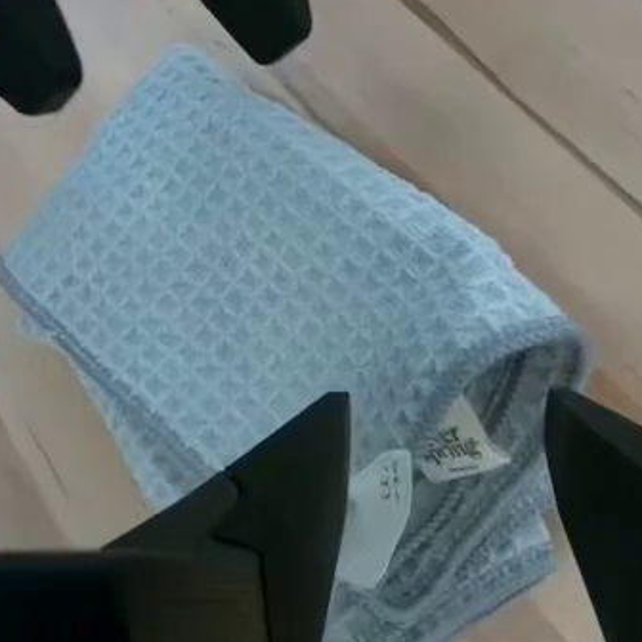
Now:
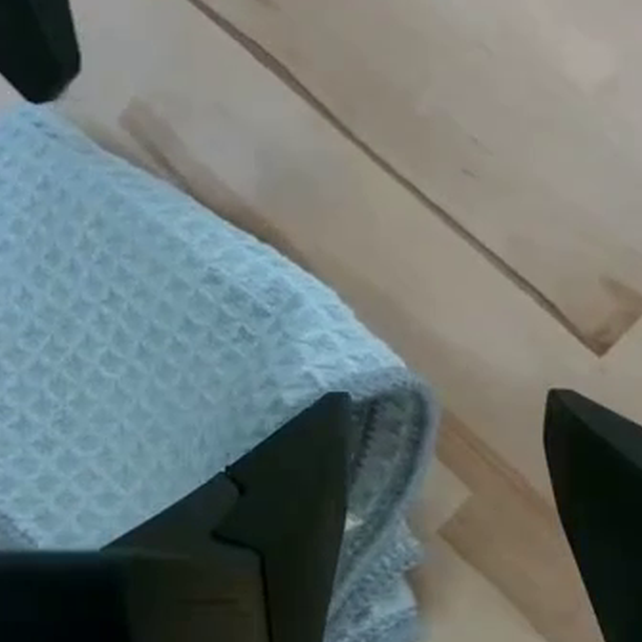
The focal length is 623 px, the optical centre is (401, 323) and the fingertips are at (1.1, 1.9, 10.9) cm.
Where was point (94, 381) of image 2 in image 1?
[254, 315]
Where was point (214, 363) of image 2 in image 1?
[373, 304]
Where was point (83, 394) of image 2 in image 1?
[243, 327]
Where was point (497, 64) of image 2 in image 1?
out of view
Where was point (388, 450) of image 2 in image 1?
[535, 397]
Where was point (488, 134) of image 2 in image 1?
out of view
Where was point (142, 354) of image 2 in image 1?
[301, 292]
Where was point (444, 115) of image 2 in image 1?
[603, 70]
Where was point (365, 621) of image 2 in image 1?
[508, 552]
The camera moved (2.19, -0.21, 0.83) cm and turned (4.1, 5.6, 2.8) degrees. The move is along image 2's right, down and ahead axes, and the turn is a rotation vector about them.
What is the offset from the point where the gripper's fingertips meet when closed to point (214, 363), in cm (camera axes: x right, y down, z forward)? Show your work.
In image 1: (373, 304)
Lens distortion: small
Without the rotation = (373, 304) rotated by (-4.1, -5.6, -2.8) degrees = (312, 352)
Parallax in x = 312 - 214 = 98 px
Pixels from centre = 312 - 401 = -89 px
Depth = (focal length × move right - pixels from centre × move ahead) / parallax = (623 × 2.19 - (-89) × 0.83) / 98 = (1364.37 - (-73.87)) / 98 = 1438.24 / 98 = 14.7 cm
Right of the camera = (x - centre x) × depth / focal length = (214 - 401) × 14.7 / 623 = -4.4 cm
Down from the camera = (y - centre y) × depth / focal length = (363 - 323) × 14.7 / 623 = 0.9 cm
From the fingertips = (right, down, depth) - fingertips = (-4.4, 0.9, 14.7) - (1.1, 1.9, 10.9) = (-5.5, -1.0, 3.8) cm
Would closing now pinch that exact spot? no
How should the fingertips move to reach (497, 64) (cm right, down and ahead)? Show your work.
In image 1: out of view, so can't triangulate
Estimated depth ≈ 15.6 cm
Right of the camera = (x - centre x) × depth / focal length = (497 - 401) × 15.6 / 623 = 2.4 cm
Down from the camera = (y - centre y) × depth / focal length = (64 - 323) × 15.6 / 623 = -6.5 cm
From the fingertips = (right, down, depth) - fingertips = (2.4, -6.5, 15.6) - (1.1, 1.9, 10.9) = (1.3, -8.4, 4.7) cm
Would closing now pinch that exact spot? no
